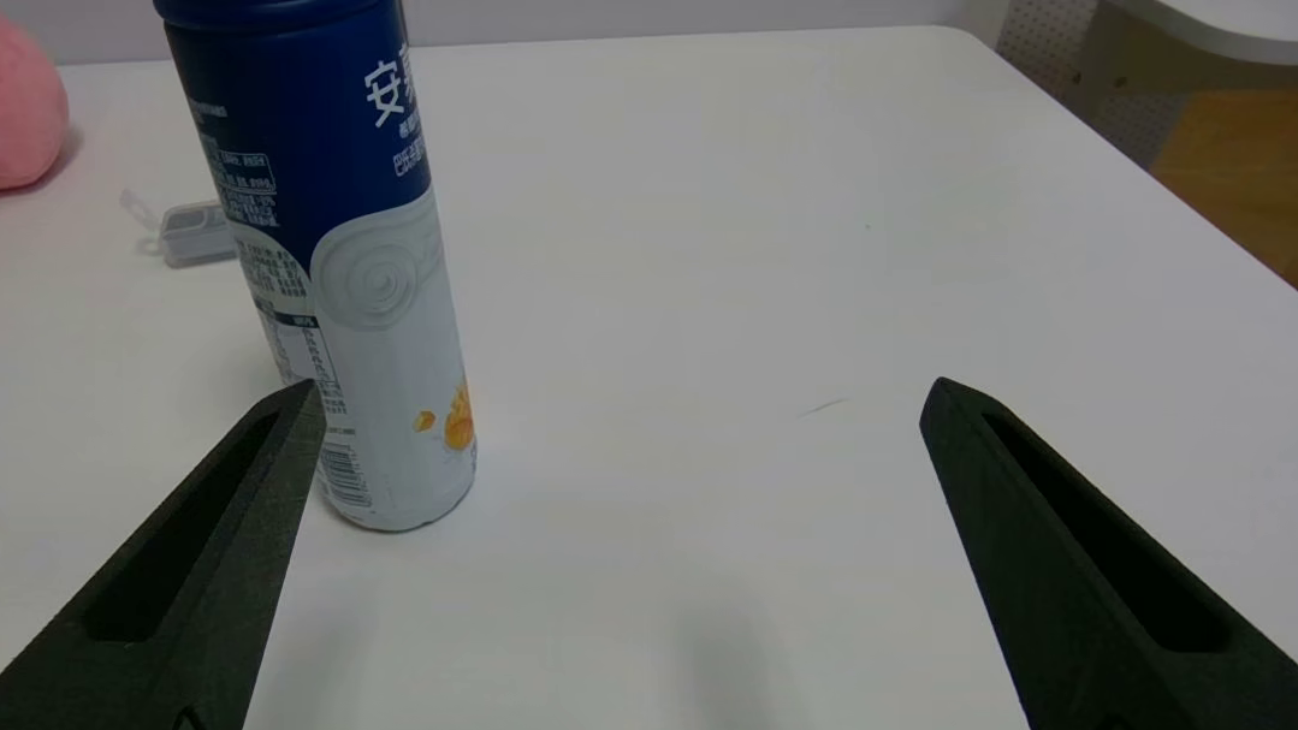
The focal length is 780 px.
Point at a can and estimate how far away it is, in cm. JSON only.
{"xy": [292, 64], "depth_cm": 14.2}
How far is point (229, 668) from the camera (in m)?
0.08
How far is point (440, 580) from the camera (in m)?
0.22
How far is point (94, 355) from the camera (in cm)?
30.7
